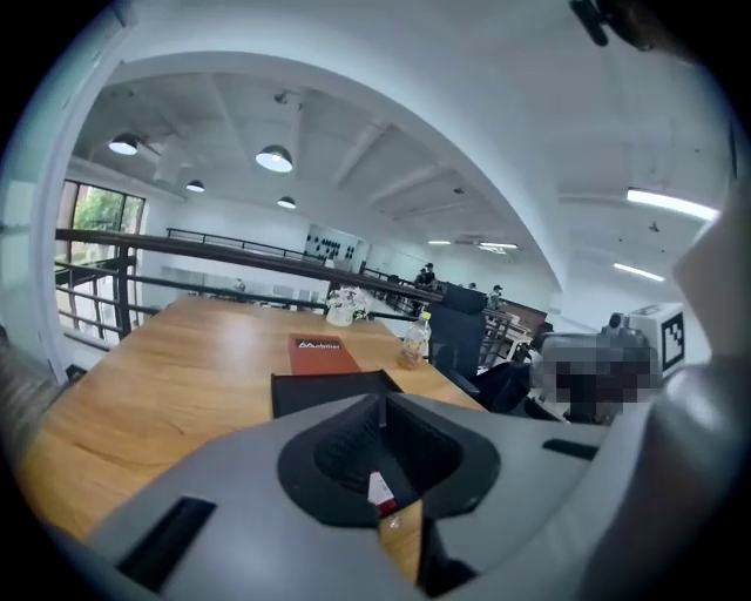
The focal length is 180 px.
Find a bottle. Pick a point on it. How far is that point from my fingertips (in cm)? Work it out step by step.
Where the fingertips would meet: pixel (390, 385), depth ≈ 11.0 cm
Bottle: pixel (418, 335), depth ≈ 57.9 cm
Ahead = object depth − fingertip depth = 57.9 − 11.0 = 46.9 cm
Right of the fingertips ≈ 12.5 cm
Down from the fingertips ≈ 5.2 cm
Straight-line distance = √(ahead² + right² + down²) = √(46.9² + 12.5² + 5.2²) = 48.8 cm
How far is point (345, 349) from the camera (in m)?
0.539
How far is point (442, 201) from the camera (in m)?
4.271
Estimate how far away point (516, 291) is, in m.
4.545
